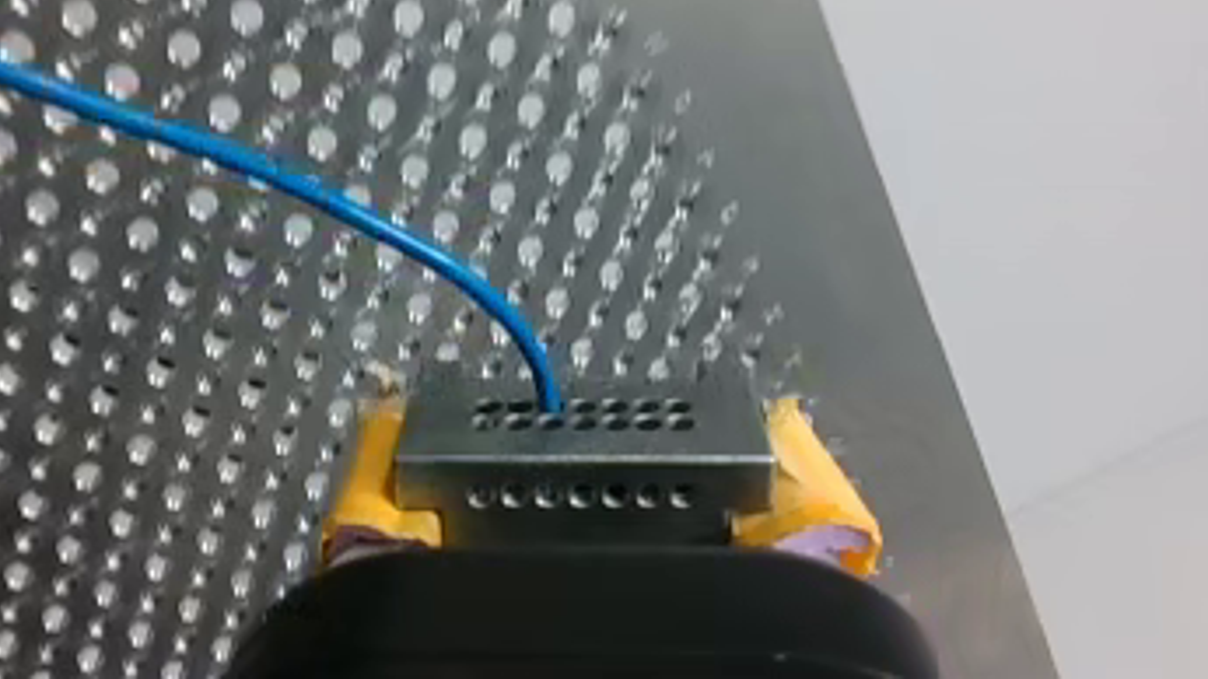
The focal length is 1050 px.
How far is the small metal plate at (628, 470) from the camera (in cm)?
11.3
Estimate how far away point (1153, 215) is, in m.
0.373
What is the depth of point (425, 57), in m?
0.310
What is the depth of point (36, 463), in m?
0.340
